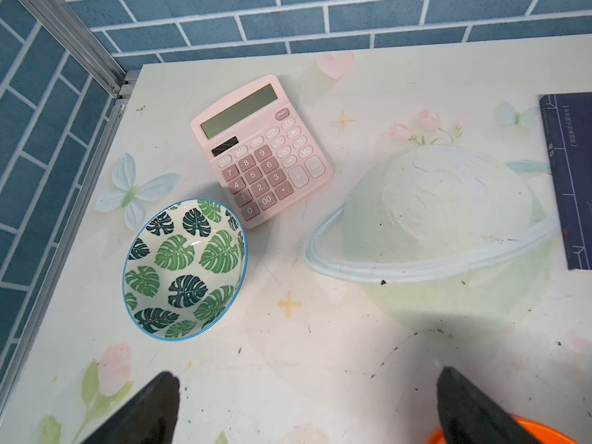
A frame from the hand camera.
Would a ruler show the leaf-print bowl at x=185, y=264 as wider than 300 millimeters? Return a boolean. False
